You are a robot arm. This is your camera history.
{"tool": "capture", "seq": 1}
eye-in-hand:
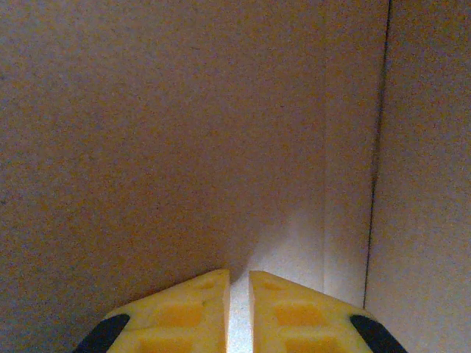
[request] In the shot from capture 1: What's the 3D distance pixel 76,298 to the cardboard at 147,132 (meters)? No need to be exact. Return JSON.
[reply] {"result_m": 0.04}
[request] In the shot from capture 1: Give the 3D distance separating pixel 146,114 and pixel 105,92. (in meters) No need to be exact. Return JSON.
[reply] {"result_m": 0.01}
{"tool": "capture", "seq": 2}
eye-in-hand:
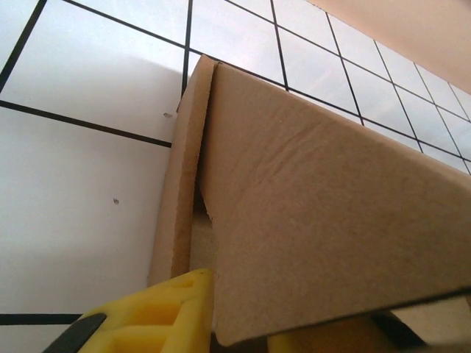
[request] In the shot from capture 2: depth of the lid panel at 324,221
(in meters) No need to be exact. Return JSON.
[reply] {"result_m": 0.06}
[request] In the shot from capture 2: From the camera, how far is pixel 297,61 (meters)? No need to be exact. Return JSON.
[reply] {"result_m": 0.31}
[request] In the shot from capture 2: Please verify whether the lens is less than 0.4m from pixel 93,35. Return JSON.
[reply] {"result": true}
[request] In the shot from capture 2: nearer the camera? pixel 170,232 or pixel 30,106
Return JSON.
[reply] {"result": "pixel 170,232"}
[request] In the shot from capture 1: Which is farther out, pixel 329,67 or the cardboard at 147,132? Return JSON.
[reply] {"result": "pixel 329,67"}
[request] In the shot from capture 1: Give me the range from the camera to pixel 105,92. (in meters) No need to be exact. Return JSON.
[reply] {"result_m": 0.06}
